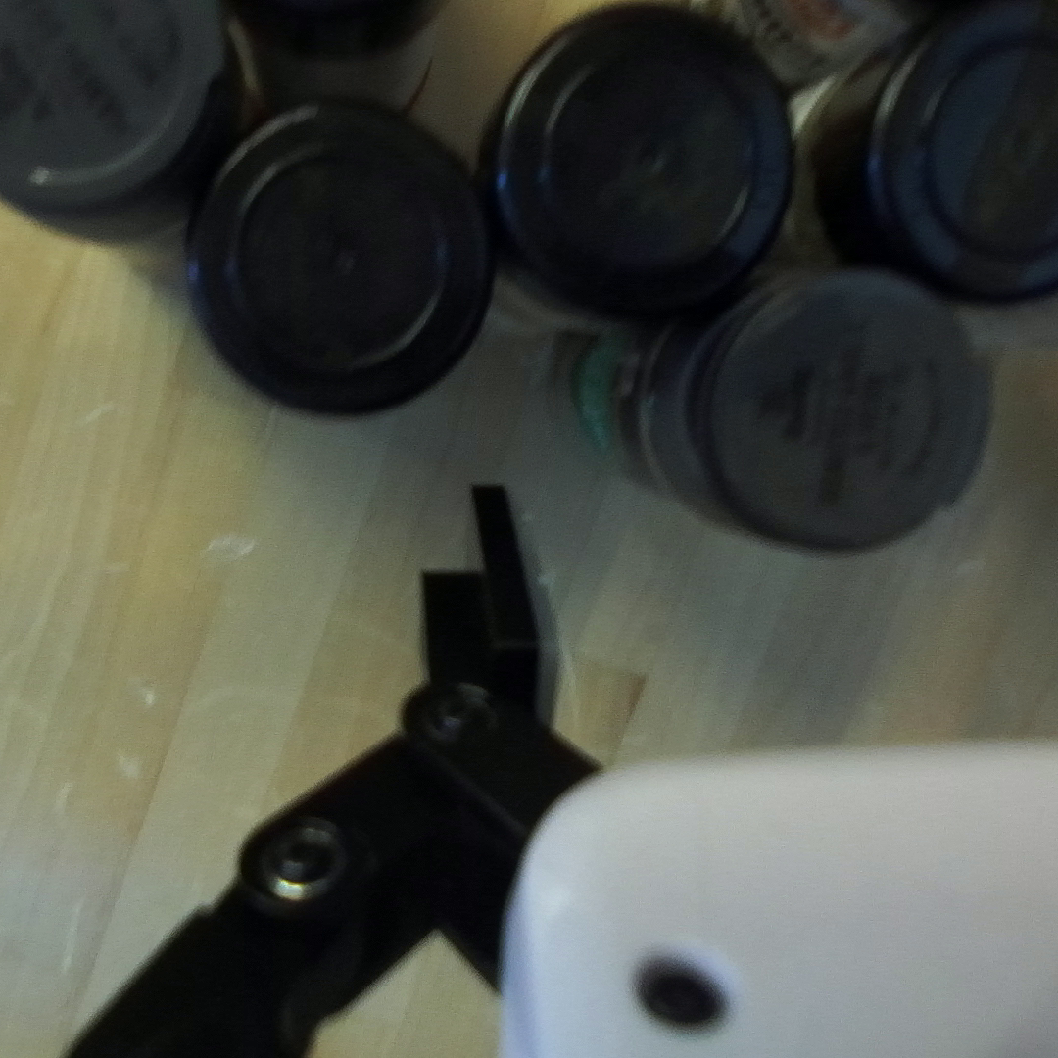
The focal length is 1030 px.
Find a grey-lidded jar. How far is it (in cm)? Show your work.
Pixel: (844, 414)
Opposite edges: (639, 350), (983, 453)
Size in pixels = sqrt((983 - 639)^2 + (453 - 350)^2) = 359 px
Physical size: about 5.2 cm
Distance = focal length * physical size / size in pixels = 1030 * 5.2 / 359 = 14.9 cm
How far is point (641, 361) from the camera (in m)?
0.170
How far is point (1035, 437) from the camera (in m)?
0.269
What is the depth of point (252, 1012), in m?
0.085
